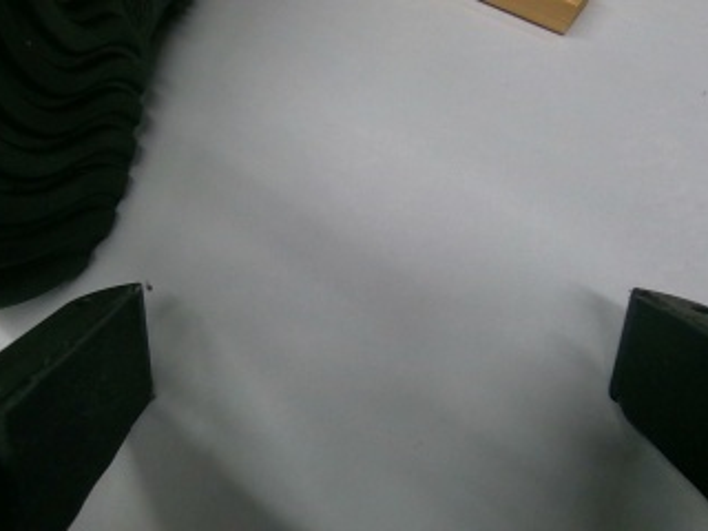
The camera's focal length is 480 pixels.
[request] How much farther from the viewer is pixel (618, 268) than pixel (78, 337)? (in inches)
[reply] 2.4 inches
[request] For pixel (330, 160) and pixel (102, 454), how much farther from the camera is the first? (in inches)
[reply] 2.8 inches
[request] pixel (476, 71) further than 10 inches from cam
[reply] no
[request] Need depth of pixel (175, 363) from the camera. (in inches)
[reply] 5.0 inches
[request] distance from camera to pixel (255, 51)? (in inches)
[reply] 6.3 inches
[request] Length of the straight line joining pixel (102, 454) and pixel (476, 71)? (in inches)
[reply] 5.6 inches
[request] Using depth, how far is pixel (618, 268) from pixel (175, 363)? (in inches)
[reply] 4.7 inches
